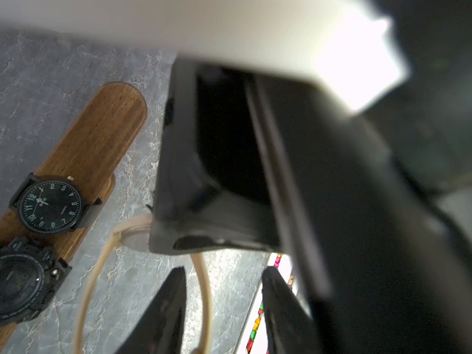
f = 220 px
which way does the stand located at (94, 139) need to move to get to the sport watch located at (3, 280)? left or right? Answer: left
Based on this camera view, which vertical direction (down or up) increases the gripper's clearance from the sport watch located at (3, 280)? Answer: up
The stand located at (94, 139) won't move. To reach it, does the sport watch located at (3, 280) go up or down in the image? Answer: up
